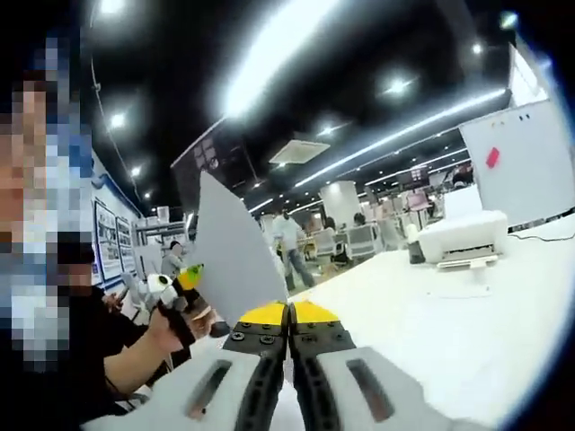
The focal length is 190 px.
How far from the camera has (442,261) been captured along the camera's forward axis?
0.552 meters

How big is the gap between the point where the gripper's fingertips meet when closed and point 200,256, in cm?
19.3

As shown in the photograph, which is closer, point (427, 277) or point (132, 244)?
point (427, 277)

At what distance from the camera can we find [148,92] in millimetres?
1355

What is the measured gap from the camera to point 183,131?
229.8cm

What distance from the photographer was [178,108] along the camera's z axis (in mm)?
1831

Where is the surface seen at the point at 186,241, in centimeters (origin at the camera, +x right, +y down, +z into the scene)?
(-249.8, 55.5, 416.0)

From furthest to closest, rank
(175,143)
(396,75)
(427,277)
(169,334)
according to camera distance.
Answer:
(175,143) > (396,75) > (427,277) > (169,334)

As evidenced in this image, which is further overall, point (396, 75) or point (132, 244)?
point (132, 244)

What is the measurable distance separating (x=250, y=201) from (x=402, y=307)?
17.742 feet

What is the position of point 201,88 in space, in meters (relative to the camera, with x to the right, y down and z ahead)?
(-1.023, -1.540, 1.679)

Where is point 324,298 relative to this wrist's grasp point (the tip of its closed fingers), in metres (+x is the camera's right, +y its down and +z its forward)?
(0.121, 0.234, 0.506)

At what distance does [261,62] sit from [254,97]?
2.495 feet

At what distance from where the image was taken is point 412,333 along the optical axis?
0.272 meters

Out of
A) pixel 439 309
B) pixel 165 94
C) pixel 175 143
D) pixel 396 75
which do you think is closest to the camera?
pixel 439 309

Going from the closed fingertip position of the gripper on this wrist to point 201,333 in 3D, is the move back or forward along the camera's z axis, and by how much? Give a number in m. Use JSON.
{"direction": "forward", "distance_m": 0.152}

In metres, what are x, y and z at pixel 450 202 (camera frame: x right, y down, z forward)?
(0.827, -0.082, 0.700)

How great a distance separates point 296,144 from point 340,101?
1.038 metres

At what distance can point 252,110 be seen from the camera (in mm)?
2359

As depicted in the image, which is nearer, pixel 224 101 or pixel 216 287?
pixel 216 287

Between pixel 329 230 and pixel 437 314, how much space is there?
342.1cm

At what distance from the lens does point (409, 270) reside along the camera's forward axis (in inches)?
25.11

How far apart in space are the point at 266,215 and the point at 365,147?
3.301 meters

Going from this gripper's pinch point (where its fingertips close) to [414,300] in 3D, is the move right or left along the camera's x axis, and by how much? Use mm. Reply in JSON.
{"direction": "right", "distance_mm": 337}

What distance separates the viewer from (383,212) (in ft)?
10.439

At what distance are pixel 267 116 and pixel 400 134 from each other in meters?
2.770

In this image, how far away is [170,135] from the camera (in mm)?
2250
